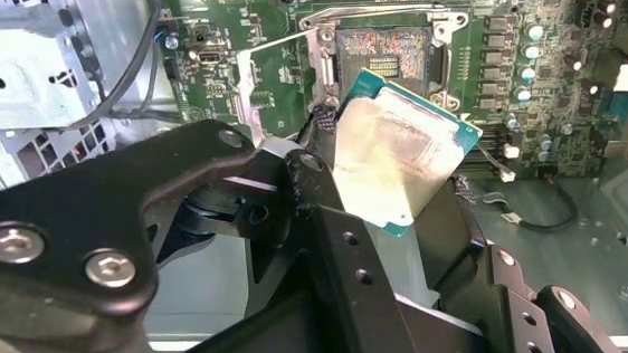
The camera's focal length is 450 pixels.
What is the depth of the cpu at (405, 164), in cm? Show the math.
Actual size ≈ 4.1 cm
Opposite edges: (336, 128), (443, 185)
Size in the image = √((443 - 336)² + (185 - 128)²) = 121 px
Distance from the camera = focal length · actual size / size in the image = 450 · 4.1 / 121 = 15.2 cm
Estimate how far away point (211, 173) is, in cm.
9.3
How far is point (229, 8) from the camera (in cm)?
26.8
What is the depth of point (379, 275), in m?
0.081
